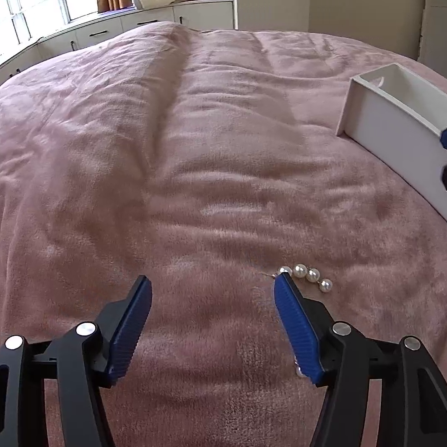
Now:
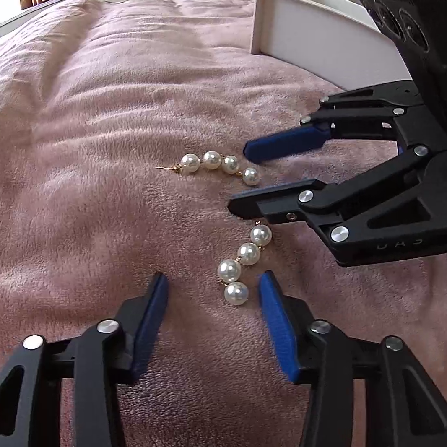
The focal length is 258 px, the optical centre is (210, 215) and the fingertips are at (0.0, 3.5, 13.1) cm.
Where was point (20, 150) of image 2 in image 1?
[136, 222]
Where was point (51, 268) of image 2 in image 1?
[176, 339]
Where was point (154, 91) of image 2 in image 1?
[258, 189]
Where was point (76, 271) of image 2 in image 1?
[196, 344]
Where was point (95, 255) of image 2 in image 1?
[211, 335]
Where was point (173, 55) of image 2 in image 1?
[271, 139]
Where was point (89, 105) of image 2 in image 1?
[201, 191]
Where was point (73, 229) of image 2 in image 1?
[195, 314]
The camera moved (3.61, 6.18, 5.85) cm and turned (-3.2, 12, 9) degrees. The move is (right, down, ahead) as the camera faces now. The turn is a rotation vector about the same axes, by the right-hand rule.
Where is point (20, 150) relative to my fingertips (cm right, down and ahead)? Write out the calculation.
In image 1: (136, 222)
Lens distortion: too large to triangulate
Estimated depth ≈ 16.2 cm
Right of the camera ≈ -15.3 cm
Down from the camera ≈ -5.2 cm
From the fingertips = (right, down, depth) - fingertips = (-15.3, -5.2, 16.2) - (0.0, 3.5, 13.1) = (-15.3, -8.7, 3.1) cm
If I closed now, would that point be between the fingertips? no
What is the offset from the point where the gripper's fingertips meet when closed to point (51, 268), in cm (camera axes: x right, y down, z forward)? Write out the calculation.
In image 1: (176, 339)
Lens distortion: too large to triangulate
Estimated depth ≈ 11.1 cm
Right of the camera ≈ -8.0 cm
Down from the camera ≈ 2.7 cm
From the fingertips = (right, down, depth) - fingertips = (-8.0, 2.7, 11.1) - (0.0, 3.5, 13.1) = (-8.0, -0.8, -2.0) cm
If I closed now, would that point be between the fingertips? no
